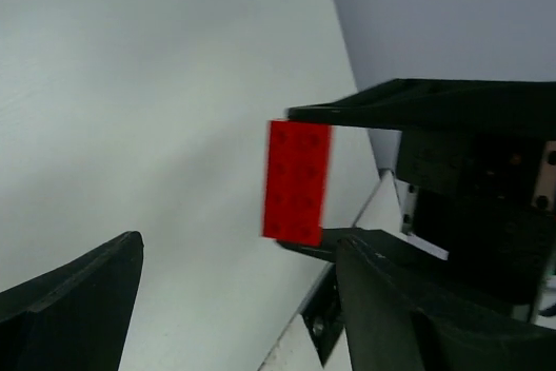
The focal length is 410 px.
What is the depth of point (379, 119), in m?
0.194
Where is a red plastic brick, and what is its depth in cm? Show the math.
Location: (299, 147)
Endpoints: (291, 242), (301, 122)
Apparent size = √((301 - 291)² + (242 - 122)²) = 120 px
Physical size ≈ 6.3 cm
Distance from the camera = focal length · physical size / apparent size = 410 · 6.3 / 120 = 21.5 cm
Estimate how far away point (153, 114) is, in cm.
38.8
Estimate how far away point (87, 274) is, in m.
0.102
